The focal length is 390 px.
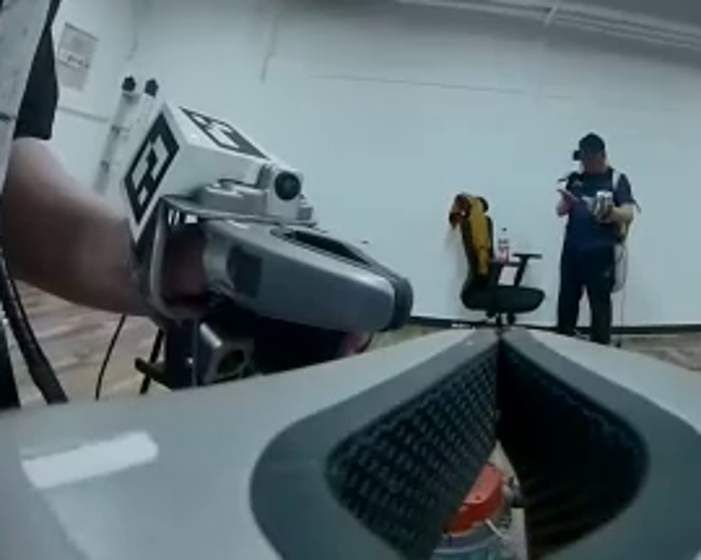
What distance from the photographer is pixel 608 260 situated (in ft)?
7.418

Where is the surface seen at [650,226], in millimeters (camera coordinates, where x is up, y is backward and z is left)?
(308, -2802, -2592)

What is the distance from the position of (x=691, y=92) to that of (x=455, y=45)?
95.14 inches

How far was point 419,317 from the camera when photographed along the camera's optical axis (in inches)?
141.70

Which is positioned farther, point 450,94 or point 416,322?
point 416,322

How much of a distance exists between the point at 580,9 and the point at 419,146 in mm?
1839

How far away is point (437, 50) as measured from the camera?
3105 millimetres

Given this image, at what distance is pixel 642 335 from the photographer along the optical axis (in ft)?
9.874

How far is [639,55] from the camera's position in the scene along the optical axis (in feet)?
8.211

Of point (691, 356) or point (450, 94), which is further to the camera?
point (450, 94)

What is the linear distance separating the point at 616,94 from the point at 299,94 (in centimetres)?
303.4

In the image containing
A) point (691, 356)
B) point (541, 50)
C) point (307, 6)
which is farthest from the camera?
point (307, 6)

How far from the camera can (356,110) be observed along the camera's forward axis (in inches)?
135.05

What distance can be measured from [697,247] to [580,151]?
1753 millimetres

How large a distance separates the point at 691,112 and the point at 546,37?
5.405 ft

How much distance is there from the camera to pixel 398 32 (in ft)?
10.447

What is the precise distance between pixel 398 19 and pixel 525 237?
2.390m

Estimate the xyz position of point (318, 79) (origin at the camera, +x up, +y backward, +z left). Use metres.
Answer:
(1.830, -3.498, 0.403)

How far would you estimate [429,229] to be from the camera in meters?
3.412

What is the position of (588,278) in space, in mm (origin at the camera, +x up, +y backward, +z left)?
(-78, -2369, -1551)

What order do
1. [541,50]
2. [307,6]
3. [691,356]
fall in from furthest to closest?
1. [307,6]
2. [541,50]
3. [691,356]

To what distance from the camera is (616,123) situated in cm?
271.8

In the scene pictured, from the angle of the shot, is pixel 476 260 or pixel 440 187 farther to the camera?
pixel 440 187
